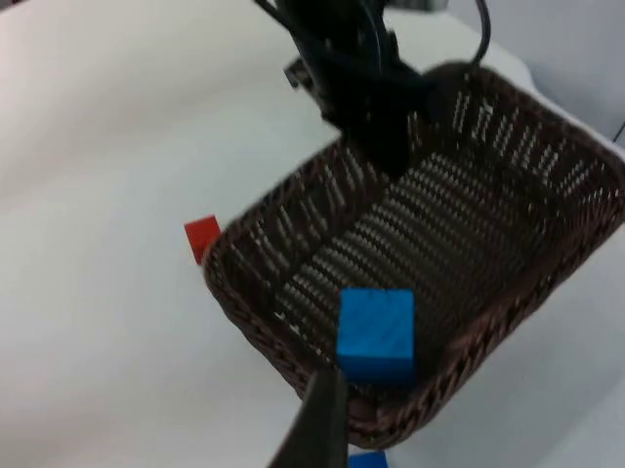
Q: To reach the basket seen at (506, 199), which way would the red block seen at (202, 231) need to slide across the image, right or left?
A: Right
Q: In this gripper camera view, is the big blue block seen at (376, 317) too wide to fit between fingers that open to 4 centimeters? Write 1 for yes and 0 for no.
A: 1
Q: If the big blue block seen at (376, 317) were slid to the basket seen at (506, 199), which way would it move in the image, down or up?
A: Up
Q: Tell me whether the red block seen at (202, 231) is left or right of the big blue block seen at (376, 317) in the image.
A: Left
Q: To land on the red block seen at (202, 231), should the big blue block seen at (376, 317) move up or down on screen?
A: Up
